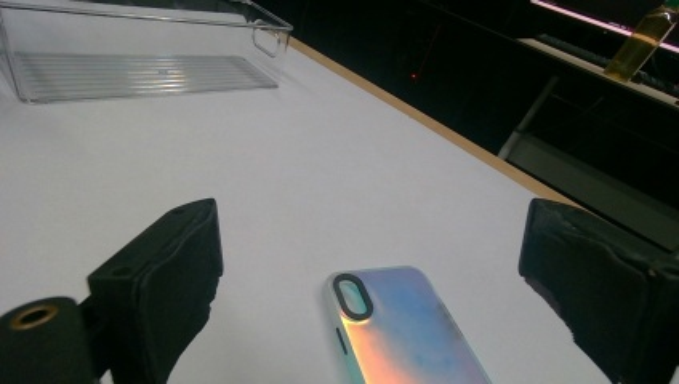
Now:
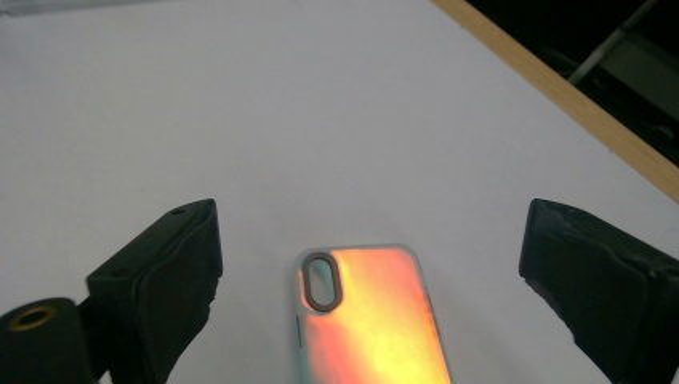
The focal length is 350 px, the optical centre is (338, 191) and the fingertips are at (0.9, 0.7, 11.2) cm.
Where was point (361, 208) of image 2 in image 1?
[369, 240]
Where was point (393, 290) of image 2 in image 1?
[413, 301]
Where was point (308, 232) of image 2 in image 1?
[328, 260]
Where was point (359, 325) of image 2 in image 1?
[392, 330]
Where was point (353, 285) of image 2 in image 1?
[379, 298]
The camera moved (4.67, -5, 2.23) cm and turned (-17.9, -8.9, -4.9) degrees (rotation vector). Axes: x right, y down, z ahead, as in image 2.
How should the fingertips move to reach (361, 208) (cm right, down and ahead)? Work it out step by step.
Match in image 1: (369, 240)
Lens distortion: small
Without the rotation = (369, 240) rotated by (17.9, 8.9, 4.9) degrees = (426, 134)
Shift in y = 134 − 208 = -74 px
Pixels from centre = 134 − 191 = -57 px
Depth = (focal length × move down − pixels from centre × move ahead) ÷ shift = (350 × (-5) − (-57) × 2.23) ÷ (-74) = (-1750 − (-127.11)) ÷ (-74) = -1622.89 ÷ (-74) = 21.9 cm
Right of the camera = (x − centre x) × depth ÷ focal length = (361 − 338) × 21.9 ÷ 350 = 1.4 cm
Down from the camera = (y − centre y) × depth ÷ focal length = (208 − 191) × 21.9 ÷ 350 = 1.1 cm
From the fingertips = (right, down, depth) − fingertips = (1.4, 1.1, 21.9) − (0.9, 0.7, 11.2) = (0.5, 0.4, 10.7) cm
If I closed now, would that point be between the fingertips? no
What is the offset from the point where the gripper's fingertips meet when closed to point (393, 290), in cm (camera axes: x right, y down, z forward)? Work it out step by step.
Match in image 1: (413, 301)
Lens distortion: small
Without the rotation = (413, 301) rotated by (17.9, 8.9, 4.9) degrees = (462, 199)
Shift in y = 199 − 290 = -91 px
Pixels from centre = 199 − 191 = 8 px
Depth = (focal length × move down − pixels from centre × move ahead) ÷ shift = (350 × (-5) − 8 × 2.23) ÷ (-91) = (-1750 − 17.84) ÷ (-91) = -1767.84 ÷ (-91) = 19.4 cm
Right of the camera = (x − centre x) × depth ÷ focal length = (393 − 338) × 19.4 ÷ 350 = 3.0 cm
Down from the camera = (y − centre y) × depth ÷ focal length = (290 − 191) × 19.4 ÷ 350 = 5.5 cm
From the fingertips = (right, down, depth) − fingertips = (3.0, 5.5, 19.4) − (0.9, 0.7, 11.2) = (2.1, 4.8, 8.2) cm
If I closed now, would that point be between the fingertips? no
